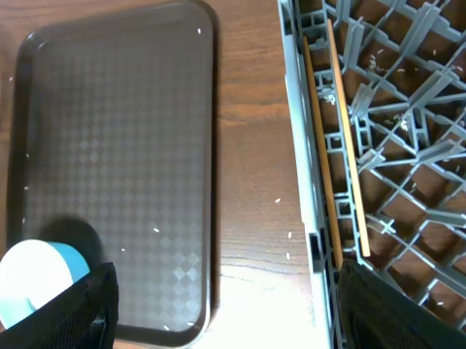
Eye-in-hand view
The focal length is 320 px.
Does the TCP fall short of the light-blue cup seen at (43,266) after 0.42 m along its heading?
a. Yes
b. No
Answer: b
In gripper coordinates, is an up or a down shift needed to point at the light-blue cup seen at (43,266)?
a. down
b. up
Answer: a
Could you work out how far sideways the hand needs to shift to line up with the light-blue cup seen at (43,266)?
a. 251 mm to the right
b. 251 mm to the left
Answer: b
